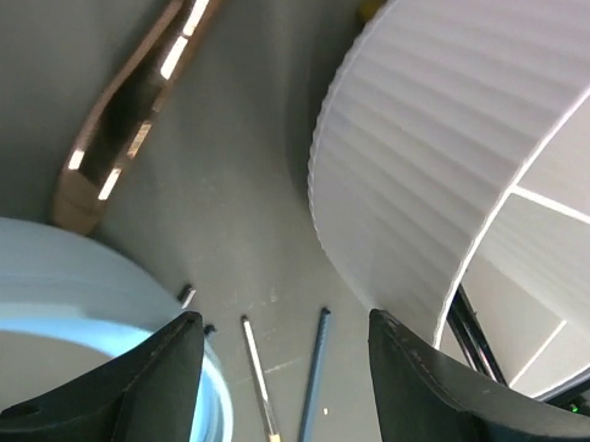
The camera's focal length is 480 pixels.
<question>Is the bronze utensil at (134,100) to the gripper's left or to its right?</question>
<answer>left</answer>
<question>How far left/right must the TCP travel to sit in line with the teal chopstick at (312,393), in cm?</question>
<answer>1.7 cm right</answer>
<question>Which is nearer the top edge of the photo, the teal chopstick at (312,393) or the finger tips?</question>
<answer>the finger tips</answer>
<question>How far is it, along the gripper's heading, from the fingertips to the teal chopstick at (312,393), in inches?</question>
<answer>1.7 in</answer>
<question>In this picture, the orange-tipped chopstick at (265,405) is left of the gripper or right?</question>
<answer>left</answer>
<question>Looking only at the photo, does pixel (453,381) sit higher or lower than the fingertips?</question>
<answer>lower</answer>
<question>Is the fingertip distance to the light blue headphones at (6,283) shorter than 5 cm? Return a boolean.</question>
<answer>false</answer>
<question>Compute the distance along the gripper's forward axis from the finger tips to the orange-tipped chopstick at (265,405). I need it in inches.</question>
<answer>1.3 in</answer>
